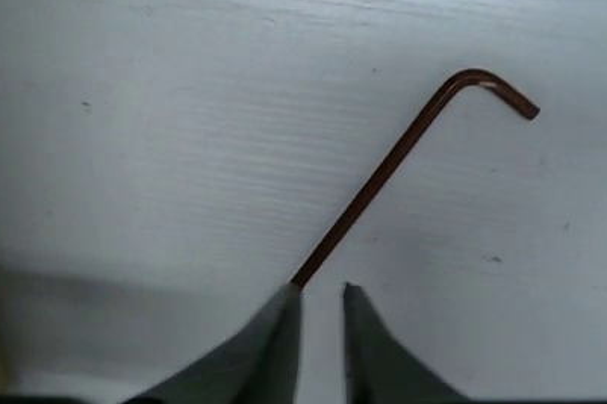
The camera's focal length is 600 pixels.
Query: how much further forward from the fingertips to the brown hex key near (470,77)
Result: 10.2 centimeters.
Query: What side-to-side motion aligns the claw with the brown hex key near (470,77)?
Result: 5.1 centimeters right.
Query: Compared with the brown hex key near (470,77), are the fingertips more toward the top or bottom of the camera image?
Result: Bottom.
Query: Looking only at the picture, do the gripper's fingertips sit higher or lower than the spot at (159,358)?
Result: Higher.
